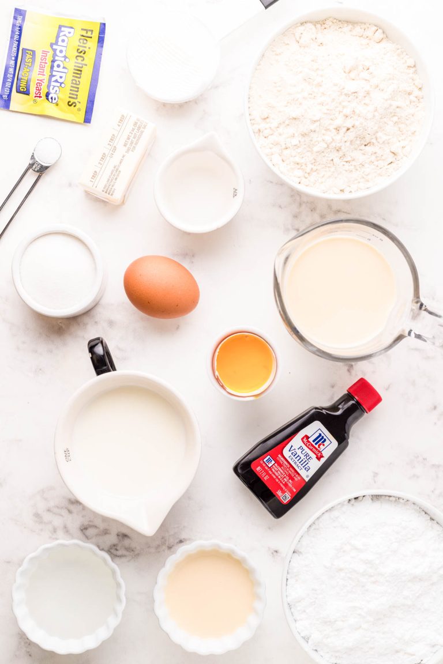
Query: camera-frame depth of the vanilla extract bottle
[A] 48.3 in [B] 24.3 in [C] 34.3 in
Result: [B] 24.3 in
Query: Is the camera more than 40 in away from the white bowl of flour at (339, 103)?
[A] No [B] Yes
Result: [A] No
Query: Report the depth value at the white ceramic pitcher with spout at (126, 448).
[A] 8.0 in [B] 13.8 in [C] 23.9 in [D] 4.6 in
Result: [C] 23.9 in
